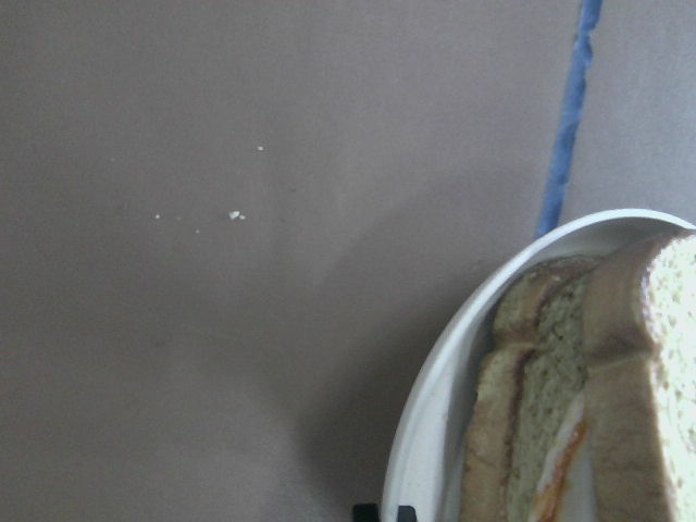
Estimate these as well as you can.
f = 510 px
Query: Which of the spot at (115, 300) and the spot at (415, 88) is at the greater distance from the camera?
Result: The spot at (415, 88) is the more distant one.
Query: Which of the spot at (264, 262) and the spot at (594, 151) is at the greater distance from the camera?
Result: The spot at (594, 151) is the more distant one.
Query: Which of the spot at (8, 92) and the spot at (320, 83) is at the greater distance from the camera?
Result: The spot at (320, 83) is the more distant one.
